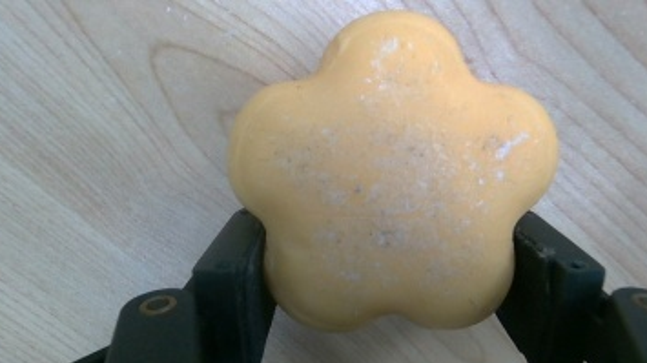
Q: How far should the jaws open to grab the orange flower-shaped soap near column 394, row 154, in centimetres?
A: Around 6.0 cm.
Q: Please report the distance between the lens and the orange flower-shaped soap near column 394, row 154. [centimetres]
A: Around 6.9 cm.
